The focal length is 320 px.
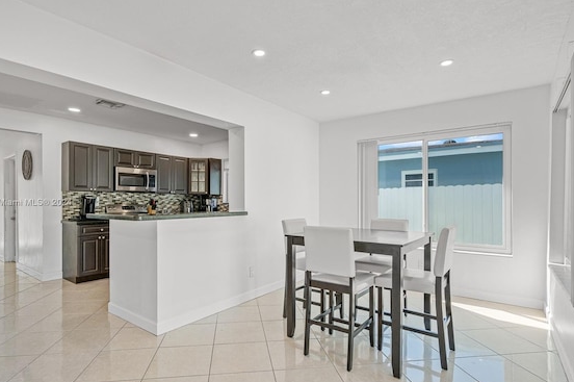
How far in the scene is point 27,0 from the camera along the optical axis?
206 centimetres

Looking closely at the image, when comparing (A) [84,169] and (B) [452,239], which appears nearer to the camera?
(B) [452,239]

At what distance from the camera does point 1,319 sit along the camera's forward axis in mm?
3119

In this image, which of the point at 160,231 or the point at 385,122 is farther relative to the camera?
the point at 385,122

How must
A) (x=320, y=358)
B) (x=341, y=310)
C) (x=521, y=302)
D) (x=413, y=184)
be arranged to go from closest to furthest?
1. (x=320, y=358)
2. (x=341, y=310)
3. (x=521, y=302)
4. (x=413, y=184)

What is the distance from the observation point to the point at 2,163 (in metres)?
6.31

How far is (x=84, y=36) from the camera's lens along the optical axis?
240 centimetres

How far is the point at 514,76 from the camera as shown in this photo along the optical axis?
357 cm

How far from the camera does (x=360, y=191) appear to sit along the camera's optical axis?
200 inches

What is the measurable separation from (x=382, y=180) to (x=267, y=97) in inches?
88.0

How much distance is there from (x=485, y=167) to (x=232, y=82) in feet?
11.2

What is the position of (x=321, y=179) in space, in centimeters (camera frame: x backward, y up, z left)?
(-539, 19, -58)

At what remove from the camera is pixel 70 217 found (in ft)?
16.5

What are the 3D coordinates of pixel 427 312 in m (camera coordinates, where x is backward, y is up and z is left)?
(-3.01, -1.15, -1.32)

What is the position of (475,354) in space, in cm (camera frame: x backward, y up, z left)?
(-258, -132, -152)

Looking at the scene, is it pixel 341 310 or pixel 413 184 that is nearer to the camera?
pixel 341 310

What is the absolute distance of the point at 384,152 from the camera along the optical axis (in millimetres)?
5039

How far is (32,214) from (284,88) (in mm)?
4649

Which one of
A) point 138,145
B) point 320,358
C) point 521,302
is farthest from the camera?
point 138,145

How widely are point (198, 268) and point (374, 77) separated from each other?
9.17 ft

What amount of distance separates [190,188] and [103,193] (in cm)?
171

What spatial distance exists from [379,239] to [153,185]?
471cm

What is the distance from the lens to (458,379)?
222 cm
